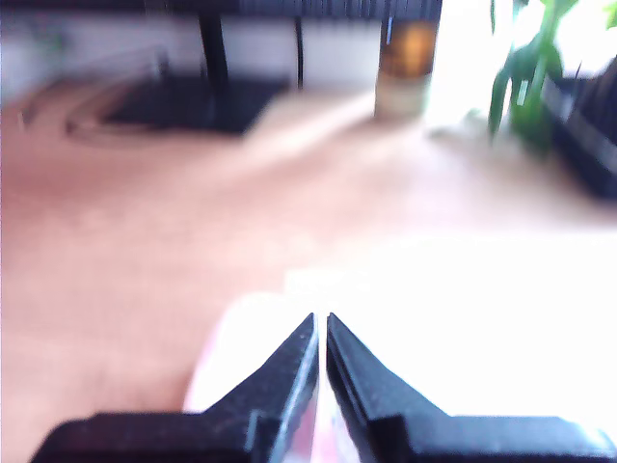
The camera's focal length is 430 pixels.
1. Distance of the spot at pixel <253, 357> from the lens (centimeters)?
24.4
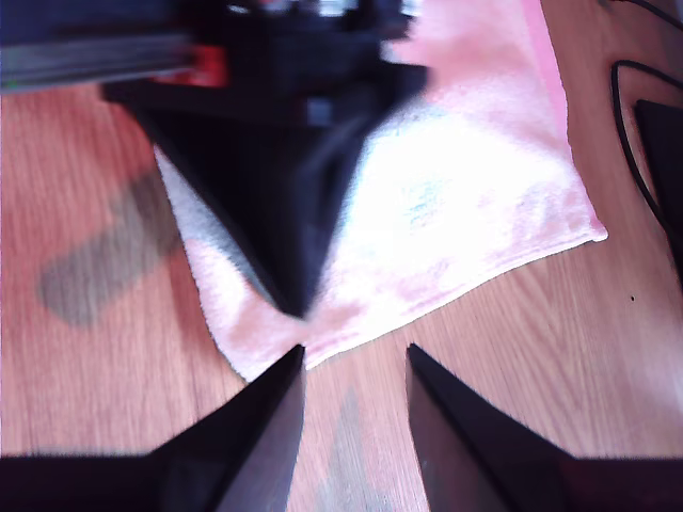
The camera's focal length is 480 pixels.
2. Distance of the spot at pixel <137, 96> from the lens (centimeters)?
11.1
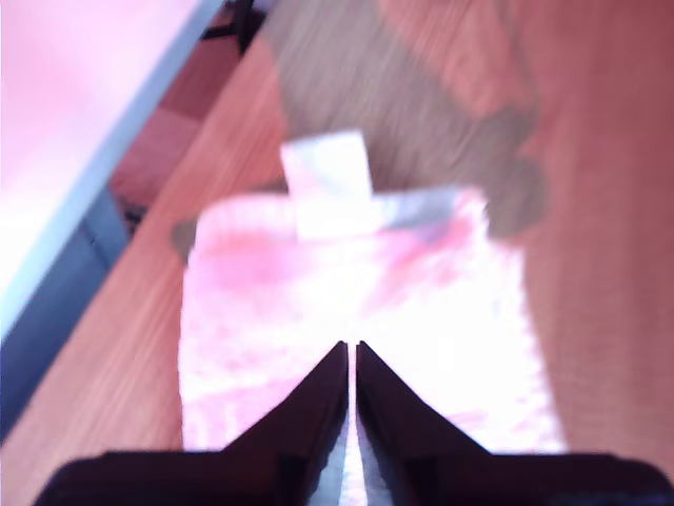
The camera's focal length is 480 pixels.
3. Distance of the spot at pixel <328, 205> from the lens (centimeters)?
21.6
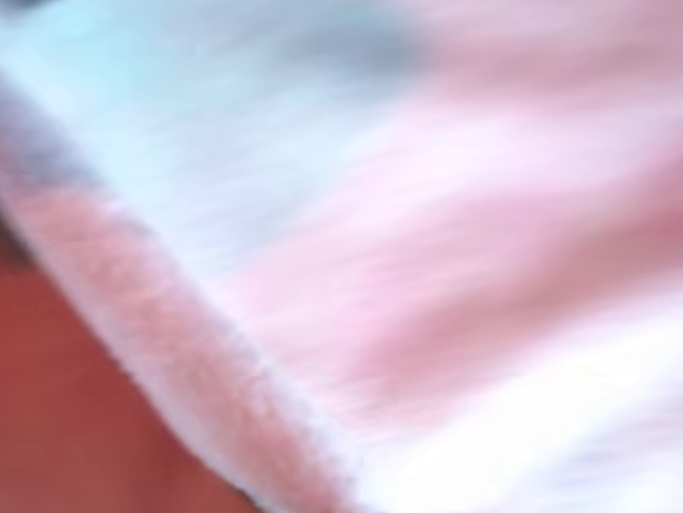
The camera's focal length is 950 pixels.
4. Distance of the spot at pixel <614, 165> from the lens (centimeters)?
23.4
